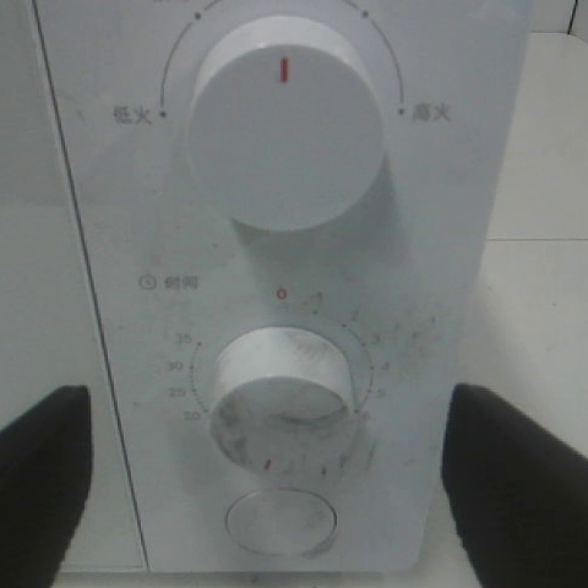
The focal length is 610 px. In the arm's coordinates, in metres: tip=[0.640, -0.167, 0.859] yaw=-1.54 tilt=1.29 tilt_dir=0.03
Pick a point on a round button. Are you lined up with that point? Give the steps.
Round button: pixel (282, 521)
Spot straight below the gripper: below the image
Offset right in the image ~ 0.006 m
Offset up in the image ~ 0.034 m
Image right, in the arm's axes = (cos(yaw), sin(yaw)) = (cos(-1.54), sin(-1.54)) = (0.031, -1.000)
Image up, in the arm's axes = (-sin(yaw), cos(yaw)) = (1.000, 0.031)
Move = offset right * image right + offset up * image up = 0.006 * (0.031, -1.000) + 0.034 * (1.000, 0.031) = (0.034, -0.005) m
Target = tip + move = (0.640, -0.167) + (0.034, -0.005) = (0.674, -0.172) m
Distance to move = sqrt(0.034**2 + (-0.005)**2) = 0.034 m
Lined up (within 0.02 m)? 0.034 >= 0.02, so no
